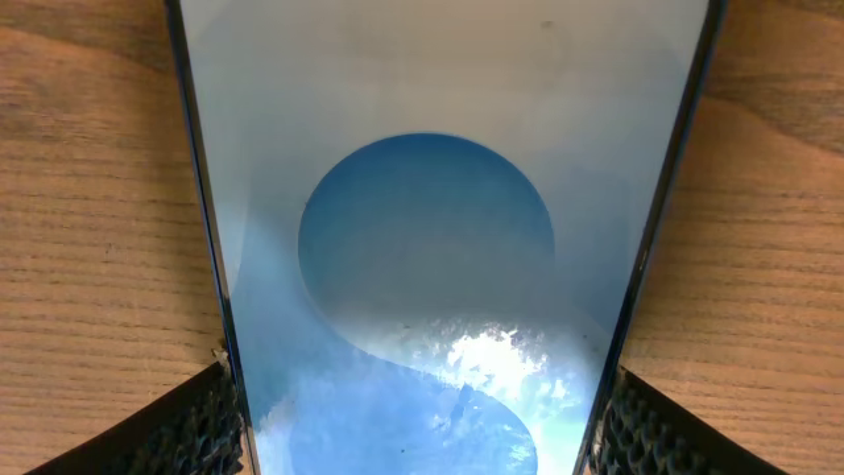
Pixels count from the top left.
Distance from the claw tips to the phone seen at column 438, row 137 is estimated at 5.7 centimeters.
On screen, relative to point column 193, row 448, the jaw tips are higher.
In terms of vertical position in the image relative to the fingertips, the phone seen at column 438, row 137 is further up.
